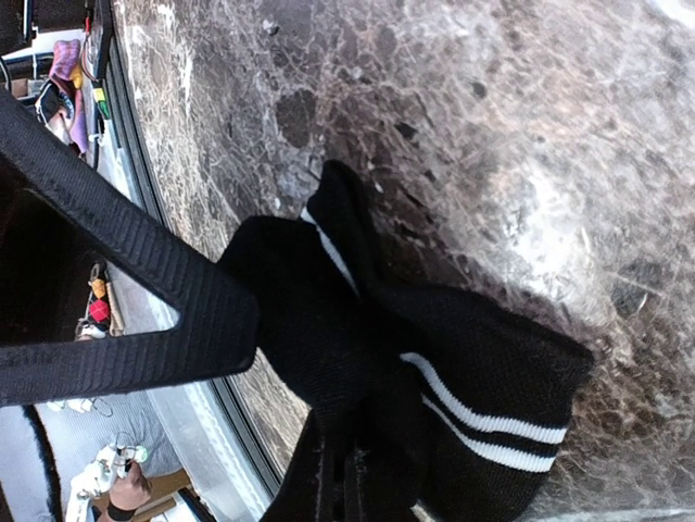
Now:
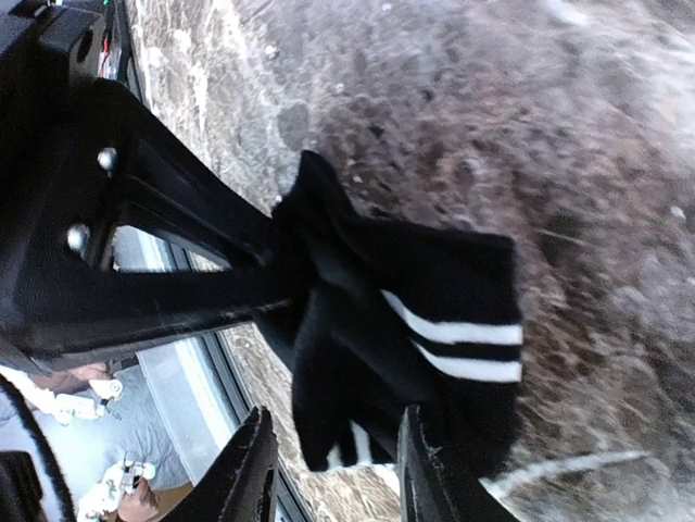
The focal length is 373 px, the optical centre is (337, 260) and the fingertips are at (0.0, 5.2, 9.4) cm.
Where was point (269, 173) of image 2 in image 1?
[266, 171]
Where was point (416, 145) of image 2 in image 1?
[458, 153]
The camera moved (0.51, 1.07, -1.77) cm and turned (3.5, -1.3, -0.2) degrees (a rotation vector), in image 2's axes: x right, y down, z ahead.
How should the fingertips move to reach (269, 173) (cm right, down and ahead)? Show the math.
Match in image 1: (266, 171)
Lens distortion: small
Corrected for the turn = (266, 171) rotated by (-3.5, 1.3, 0.2) degrees = (276, 195)
Parallax in y = 195 - 173 = 22 px
Pixels from centre = 195 - 260 = -65 px
Depth = (focal length × move down - pixels from centre × move ahead) / parallax = (373 × 1.07 - (-65) × (-1.77)) / 22 = (399.11 - 115.05) / 22 = 284.06 / 22 = 12.9 cm
Right of the camera = (x - centre x) × depth / focal length = (269 - 337) × 12.9 / 373 = -2.4 cm
Down from the camera = (y - centre y) × depth / focal length = (173 - 260) × 12.9 / 373 = -3.0 cm
From the fingertips = (right, down, depth) - fingertips = (-2.4, -3.0, 12.9) - (0.0, 5.2, 9.4) = (-2.4, -8.2, 3.5) cm
Would closing now pinch that exact spot? no
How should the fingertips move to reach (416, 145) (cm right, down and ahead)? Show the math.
Match in image 1: (458, 153)
Lens distortion: small
Corrected for the turn = (458, 153) rotated by (-3.5, 1.3, 0.2) degrees = (466, 177)
Parallax in x = 466 - 416 = 50 px
Pixels from centre = 466 - 337 = 129 px
Depth = (focal length × move right - pixels from centre × move ahead) / parallax = (373 × 0.51 - 129 × (-1.77)) / 50 = (190.23 - (-228.33)) / 50 = 418.56 / 50 = 8.4 cm
Right of the camera ≈ 1.9 cm
Down from the camera ≈ -2.7 cm
From the fingertips = (right, down, depth) - fingertips = (1.9, -2.7, 8.4) - (0.0, 5.2, 9.4) = (1.9, -7.9, -1.0) cm
Would closing now pinch that exact spot? no
